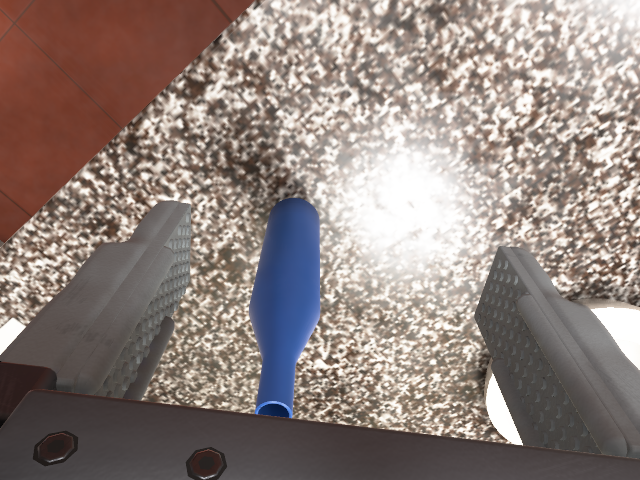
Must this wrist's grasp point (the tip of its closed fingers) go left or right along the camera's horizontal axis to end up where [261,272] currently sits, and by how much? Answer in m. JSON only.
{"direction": "left", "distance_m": 0.058}

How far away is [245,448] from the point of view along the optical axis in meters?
0.060

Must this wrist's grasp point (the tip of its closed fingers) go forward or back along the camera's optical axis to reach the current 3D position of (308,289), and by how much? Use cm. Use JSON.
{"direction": "forward", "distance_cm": 23.9}

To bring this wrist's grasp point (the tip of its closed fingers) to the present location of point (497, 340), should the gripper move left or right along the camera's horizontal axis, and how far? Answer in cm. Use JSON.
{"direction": "right", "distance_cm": 4.5}

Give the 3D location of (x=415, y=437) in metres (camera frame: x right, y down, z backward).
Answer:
(0.013, 0.027, -0.065)

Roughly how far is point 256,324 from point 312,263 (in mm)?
88

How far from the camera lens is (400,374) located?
67.0 centimetres

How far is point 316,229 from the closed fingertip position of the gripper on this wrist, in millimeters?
358

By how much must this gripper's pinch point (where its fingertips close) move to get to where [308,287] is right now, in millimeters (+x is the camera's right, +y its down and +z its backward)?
(-16, 32, -242)

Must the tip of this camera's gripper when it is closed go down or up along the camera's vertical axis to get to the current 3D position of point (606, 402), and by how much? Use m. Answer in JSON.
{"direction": "down", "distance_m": 0.024}

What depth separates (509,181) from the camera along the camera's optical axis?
1.770 ft

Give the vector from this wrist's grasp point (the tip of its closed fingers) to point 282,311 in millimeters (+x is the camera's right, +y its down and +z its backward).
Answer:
(-35, 47, -213)

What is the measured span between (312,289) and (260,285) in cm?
4.3

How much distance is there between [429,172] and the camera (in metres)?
0.534

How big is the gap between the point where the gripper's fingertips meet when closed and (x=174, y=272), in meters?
0.051

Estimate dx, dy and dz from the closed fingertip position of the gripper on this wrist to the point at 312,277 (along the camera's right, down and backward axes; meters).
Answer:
(-0.013, 0.025, -0.262)

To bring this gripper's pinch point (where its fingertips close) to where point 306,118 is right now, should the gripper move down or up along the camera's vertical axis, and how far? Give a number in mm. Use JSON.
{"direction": "up", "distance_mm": 136}

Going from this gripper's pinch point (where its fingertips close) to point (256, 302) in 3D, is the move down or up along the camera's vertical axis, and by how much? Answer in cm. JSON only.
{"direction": "down", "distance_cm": 4.3}

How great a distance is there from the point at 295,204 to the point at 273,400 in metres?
0.271

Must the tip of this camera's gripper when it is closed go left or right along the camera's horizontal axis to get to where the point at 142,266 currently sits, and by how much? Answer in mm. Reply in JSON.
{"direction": "left", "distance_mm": 48}
